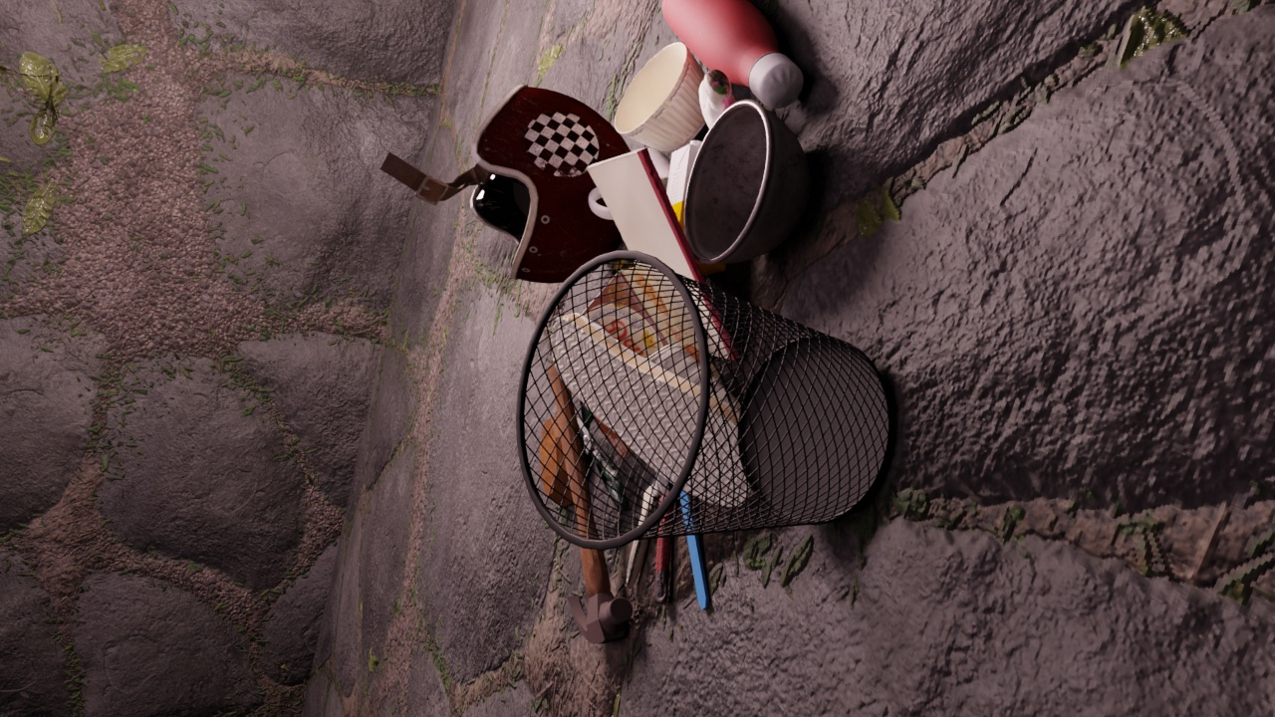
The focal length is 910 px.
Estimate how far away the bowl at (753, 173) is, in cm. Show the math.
Edge pixels: (743, 100), (743, 262)
Physical size ≈ 14.4 cm
Size in the image = 262 - 100 = 162 px
Distance = focal length × physical size / size in the image = 910 × 14.4 / 162 = 80.9 cm
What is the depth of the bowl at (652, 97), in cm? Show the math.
Edge pixels: (669, 44), (669, 153)
Physical size ≈ 11.9 cm
Size in the image = 153 - 44 = 109 px
Distance = focal length × physical size / size in the image = 910 × 11.9 / 109 = 99.3 cm
